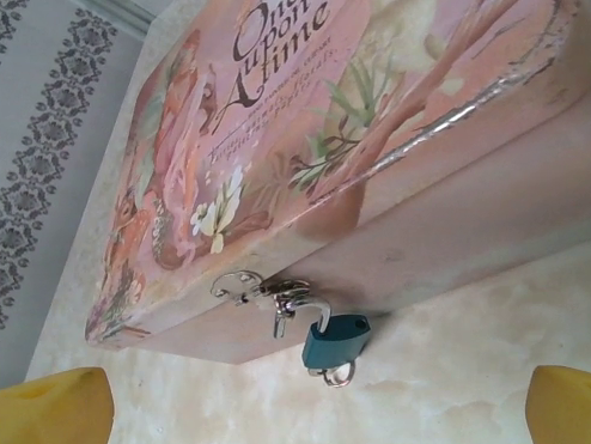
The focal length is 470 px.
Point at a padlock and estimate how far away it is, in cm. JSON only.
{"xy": [331, 348], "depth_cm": 19.0}
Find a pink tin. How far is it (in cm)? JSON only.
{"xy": [395, 115], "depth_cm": 11.1}
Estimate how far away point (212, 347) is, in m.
0.233
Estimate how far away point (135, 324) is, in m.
0.198
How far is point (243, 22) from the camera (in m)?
0.212
